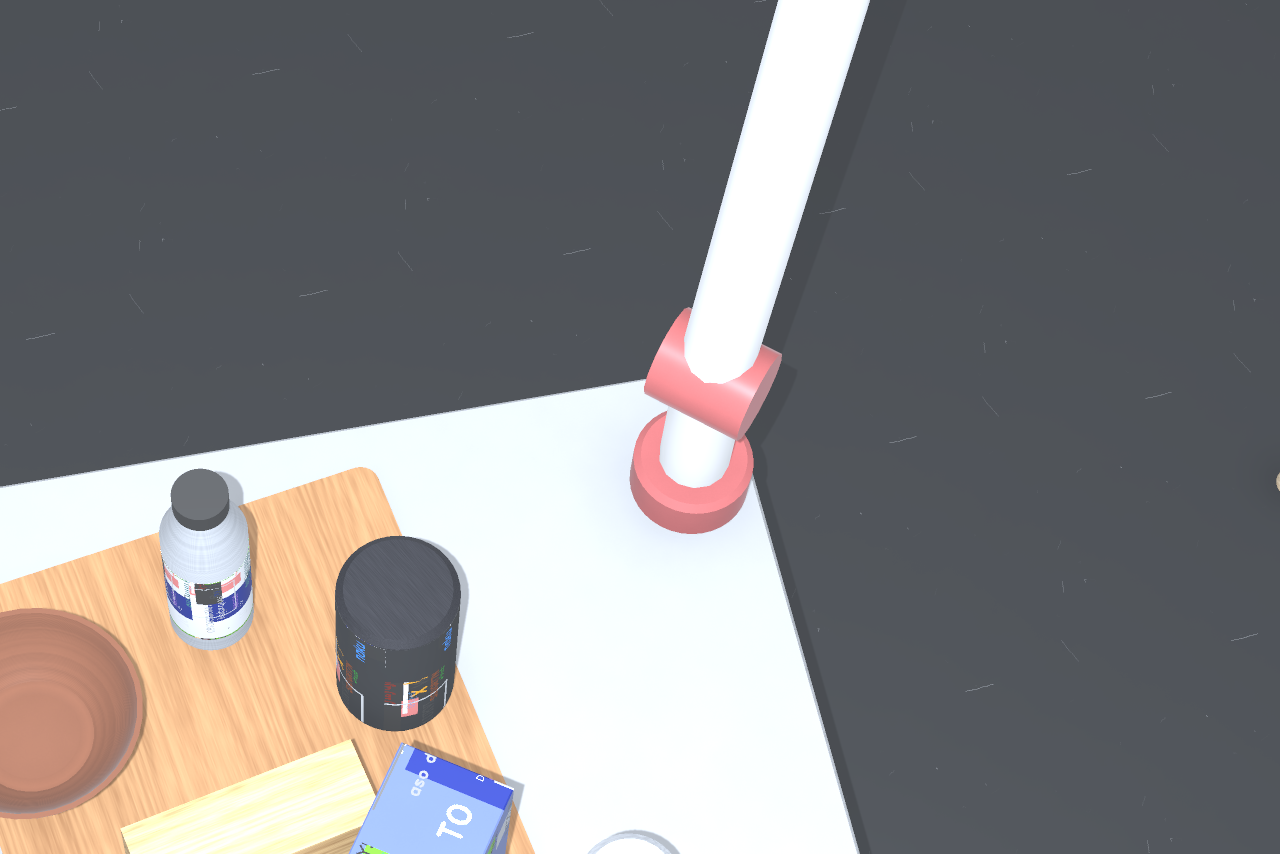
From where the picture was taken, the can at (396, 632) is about 1.5 meters away.
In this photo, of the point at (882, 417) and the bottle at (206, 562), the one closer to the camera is the bottle at (206, 562).
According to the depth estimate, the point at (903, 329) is 2.5 meters from the camera.
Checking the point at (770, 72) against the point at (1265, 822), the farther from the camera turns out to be the point at (1265, 822).
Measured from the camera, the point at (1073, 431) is 2.5 meters away.
